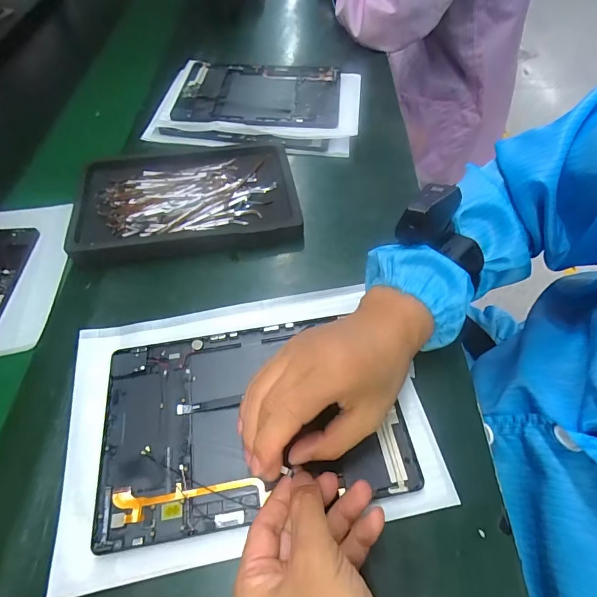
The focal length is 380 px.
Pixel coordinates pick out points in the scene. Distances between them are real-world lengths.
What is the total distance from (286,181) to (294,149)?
6.6cm

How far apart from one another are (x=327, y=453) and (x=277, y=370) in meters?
0.066

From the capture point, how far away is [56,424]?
0.309 meters

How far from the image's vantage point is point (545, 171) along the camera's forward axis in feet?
0.985

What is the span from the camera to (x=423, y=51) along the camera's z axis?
736 mm

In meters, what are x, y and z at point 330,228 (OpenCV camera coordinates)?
(0.035, -0.079, 0.429)

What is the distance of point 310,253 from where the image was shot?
0.411 metres

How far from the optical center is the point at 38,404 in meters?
0.321

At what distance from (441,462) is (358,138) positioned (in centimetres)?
39.3

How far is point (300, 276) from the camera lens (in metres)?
0.396

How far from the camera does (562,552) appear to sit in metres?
0.247

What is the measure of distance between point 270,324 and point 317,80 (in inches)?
17.35

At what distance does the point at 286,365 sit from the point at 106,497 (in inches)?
6.54

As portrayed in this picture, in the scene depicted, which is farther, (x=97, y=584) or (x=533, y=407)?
(x=533, y=407)

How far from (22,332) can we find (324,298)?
0.291 m

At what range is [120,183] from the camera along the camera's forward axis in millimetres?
459

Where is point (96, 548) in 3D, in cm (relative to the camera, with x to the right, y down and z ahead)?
(-13.7, 16.9, 26.0)

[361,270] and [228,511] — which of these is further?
[361,270]

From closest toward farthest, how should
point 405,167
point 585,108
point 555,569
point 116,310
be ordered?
point 555,569 < point 585,108 < point 116,310 < point 405,167

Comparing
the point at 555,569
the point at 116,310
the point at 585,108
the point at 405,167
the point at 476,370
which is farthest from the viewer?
the point at 405,167

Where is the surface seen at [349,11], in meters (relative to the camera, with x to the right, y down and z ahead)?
(0.094, -0.527, 0.703)

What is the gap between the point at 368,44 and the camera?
0.648 metres

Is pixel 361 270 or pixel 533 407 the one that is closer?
pixel 533 407
